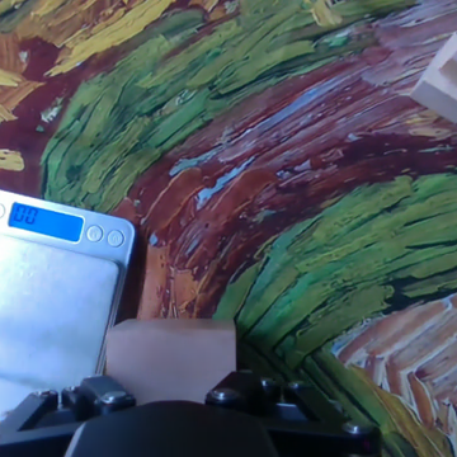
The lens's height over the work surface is 32 cm.
